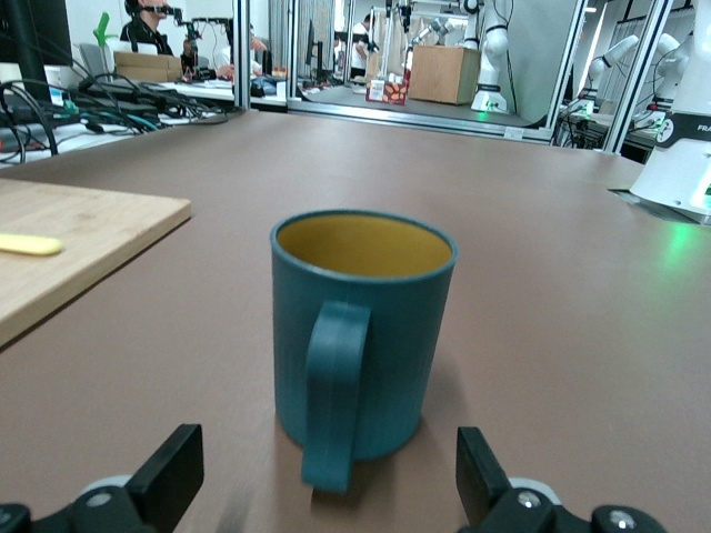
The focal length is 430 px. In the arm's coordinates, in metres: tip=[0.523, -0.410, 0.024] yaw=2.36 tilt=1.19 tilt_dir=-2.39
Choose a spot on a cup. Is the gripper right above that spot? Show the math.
Cup: pixel (347, 410)
Going straight down, the gripper lands at: (331, 433)
Error right in the picture ~ 0.004 m
Error up in the picture ~ -0.007 m, after correcting for the viewing angle (in raw pixels, the point is above the landing spot)
Picture right, in the arm's axes = (cos(yaw), sin(yaw)) = (cos(2.36), sin(2.36)) = (-0.710, 0.704)
Picture up, in the arm's axes = (-sin(yaw), cos(yaw)) = (-0.704, -0.710)
Move = error right * picture right + error up * picture up = 0.004 * (-0.710, 0.704) + (-0.007) * (-0.704, -0.710) = (0.002, 0.008) m
New position = tip + move = (0.523, -0.410) + (0.002, 0.008) = (0.525, -0.402) m
Distance to move = sqrt(0.002**2 + 0.008**2) = 0.008 m
Lined up (within 0.02 m)? 0.008 < 0.02, so yes
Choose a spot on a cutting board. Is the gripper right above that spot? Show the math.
Cutting board: pixel (104, 227)
Going straight down, the gripper lands at: (331, 433)
Error right in the picture ~ -0.208 m
Error up in the picture ~ 0.230 m
Picture right, in the arm's axes = (cos(yaw), sin(yaw)) = (cos(2.36), sin(2.36)) = (-0.710, 0.704)
Picture up, in the arm's axes = (-sin(yaw), cos(yaw)) = (-0.704, -0.710)
Move = error right * picture right + error up * picture up = -0.208 * (-0.710, 0.704) + 0.230 * (-0.704, -0.710) = (-0.014, -0.310) m
New position = tip + move = (0.523, -0.410) + (-0.014, -0.310) = (0.509, -0.720) m
Distance to move = sqrt((-0.014)**2 + (-0.310)**2) = 0.310 m
Lined up (within 0.02 m)? 0.310 >= 0.02, so no
